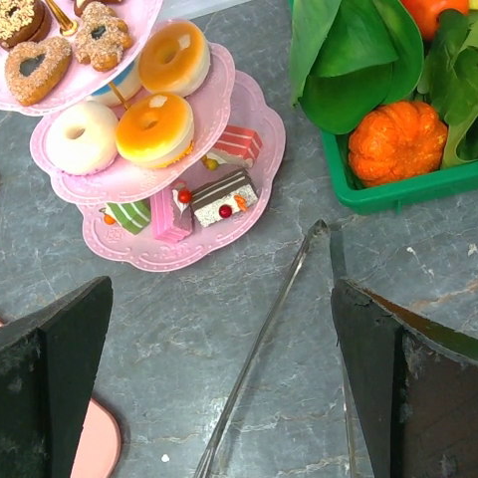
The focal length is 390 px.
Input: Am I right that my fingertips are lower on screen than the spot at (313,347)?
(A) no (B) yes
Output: (A)
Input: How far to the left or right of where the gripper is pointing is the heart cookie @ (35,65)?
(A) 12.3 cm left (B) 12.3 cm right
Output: (A)
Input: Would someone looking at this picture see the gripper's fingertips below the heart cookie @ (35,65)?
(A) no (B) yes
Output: (B)
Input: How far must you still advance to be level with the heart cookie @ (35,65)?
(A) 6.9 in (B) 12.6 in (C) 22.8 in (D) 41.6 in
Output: (A)
